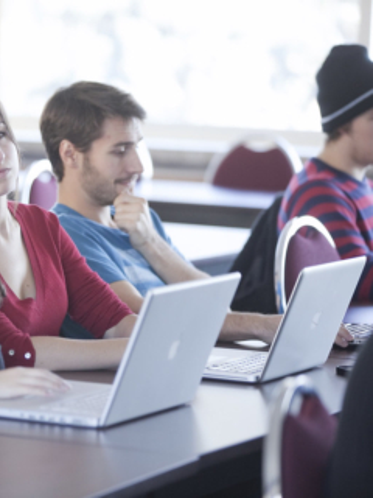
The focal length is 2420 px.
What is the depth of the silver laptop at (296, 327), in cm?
455.2
